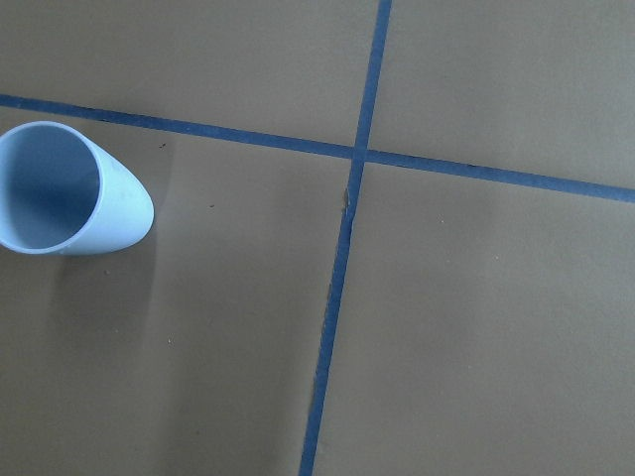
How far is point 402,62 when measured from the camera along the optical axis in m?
0.370

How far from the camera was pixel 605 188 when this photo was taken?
0.355 m

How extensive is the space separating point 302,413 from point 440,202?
0.640 feet

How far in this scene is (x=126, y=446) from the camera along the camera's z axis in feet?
1.171

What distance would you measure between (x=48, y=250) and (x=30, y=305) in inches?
5.50

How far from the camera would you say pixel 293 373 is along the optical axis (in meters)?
0.355

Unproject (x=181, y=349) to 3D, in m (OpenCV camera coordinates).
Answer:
(-0.108, 0.089, 0.361)

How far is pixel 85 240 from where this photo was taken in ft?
0.896

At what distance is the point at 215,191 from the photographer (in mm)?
369

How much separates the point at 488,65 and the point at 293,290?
237 mm

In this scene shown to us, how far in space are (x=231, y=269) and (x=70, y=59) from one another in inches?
8.85

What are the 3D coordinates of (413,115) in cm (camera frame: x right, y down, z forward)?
(7.6, -9.7, 36.7)

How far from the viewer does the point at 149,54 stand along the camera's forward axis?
0.382 metres

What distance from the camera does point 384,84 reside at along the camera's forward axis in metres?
0.370

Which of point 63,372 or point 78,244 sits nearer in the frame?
point 78,244

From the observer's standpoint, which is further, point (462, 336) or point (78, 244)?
point (462, 336)

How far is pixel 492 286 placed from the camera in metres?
0.354

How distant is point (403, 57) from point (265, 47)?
0.113 meters

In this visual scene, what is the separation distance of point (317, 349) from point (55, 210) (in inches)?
8.73

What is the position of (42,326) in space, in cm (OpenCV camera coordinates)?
(-22.2, 7.3, 36.7)

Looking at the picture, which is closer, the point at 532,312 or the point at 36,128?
the point at 36,128
